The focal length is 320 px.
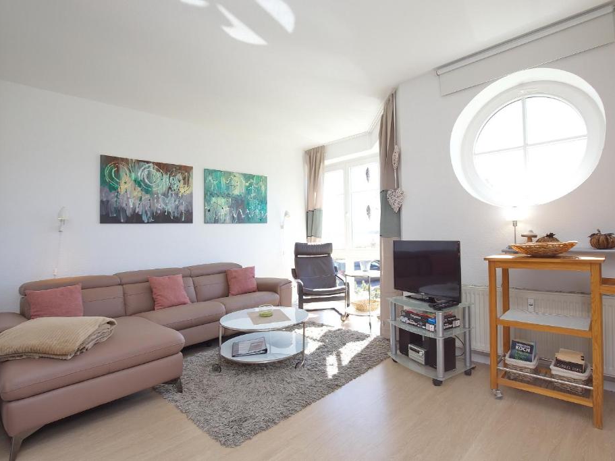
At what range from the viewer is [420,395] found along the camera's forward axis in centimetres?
232

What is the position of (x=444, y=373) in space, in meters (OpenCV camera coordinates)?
(1.08, 1.13, 2.48)

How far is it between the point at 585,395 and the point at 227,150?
481 centimetres

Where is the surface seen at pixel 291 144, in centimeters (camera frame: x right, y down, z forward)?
(-26, -151, 565)

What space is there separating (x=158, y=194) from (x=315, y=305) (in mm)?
2833

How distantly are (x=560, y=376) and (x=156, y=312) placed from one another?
350 cm

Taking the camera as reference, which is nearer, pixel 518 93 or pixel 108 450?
pixel 108 450

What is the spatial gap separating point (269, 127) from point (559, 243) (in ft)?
12.7

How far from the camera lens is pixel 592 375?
6.51ft

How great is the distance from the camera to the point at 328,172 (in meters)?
5.93

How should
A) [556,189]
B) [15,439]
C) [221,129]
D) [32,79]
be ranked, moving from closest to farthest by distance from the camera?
[15,439] < [556,189] < [32,79] < [221,129]

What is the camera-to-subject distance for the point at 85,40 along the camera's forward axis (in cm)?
265

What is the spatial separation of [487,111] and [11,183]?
15.4 ft

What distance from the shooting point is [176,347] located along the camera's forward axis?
2.47m

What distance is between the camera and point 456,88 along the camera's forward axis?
296 cm

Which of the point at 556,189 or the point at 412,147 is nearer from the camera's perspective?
the point at 556,189

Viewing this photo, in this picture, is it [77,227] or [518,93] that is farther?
[77,227]

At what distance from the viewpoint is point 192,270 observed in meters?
4.16

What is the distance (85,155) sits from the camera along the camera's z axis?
3736 millimetres

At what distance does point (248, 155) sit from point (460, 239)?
11.5 feet

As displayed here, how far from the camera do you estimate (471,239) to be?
9.60 ft

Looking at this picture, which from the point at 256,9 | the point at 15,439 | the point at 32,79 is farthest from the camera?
the point at 32,79

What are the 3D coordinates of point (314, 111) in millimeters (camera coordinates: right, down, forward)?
(104, -1527, 4137)
